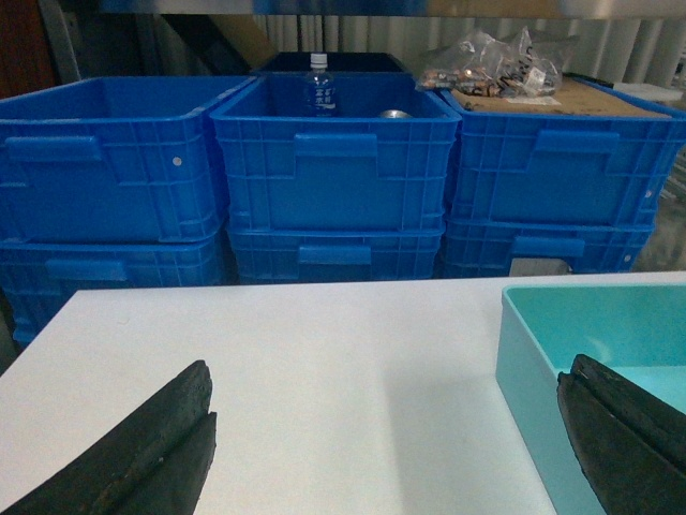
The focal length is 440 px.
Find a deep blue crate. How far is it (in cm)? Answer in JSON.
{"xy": [356, 171], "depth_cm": 56.4}
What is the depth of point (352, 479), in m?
0.342
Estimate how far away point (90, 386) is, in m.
0.427
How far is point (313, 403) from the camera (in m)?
0.409
